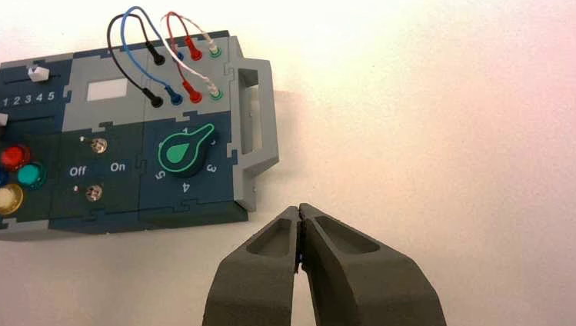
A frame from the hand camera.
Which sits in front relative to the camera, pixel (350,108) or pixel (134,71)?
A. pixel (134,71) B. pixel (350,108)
A.
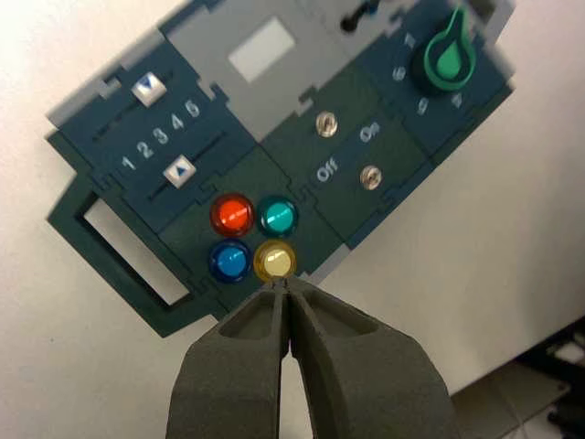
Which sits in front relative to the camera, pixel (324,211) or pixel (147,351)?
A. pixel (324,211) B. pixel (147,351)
A.
